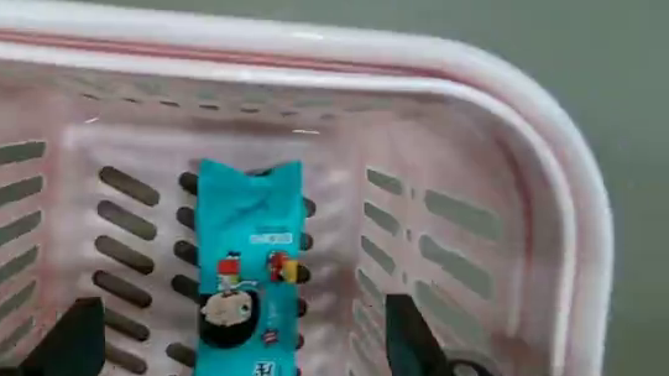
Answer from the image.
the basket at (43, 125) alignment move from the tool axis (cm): 9.8 to the left, 4.9 up
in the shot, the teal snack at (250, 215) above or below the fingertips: above
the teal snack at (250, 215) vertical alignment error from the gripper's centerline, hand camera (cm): 0.7 up
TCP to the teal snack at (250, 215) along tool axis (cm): 6.8
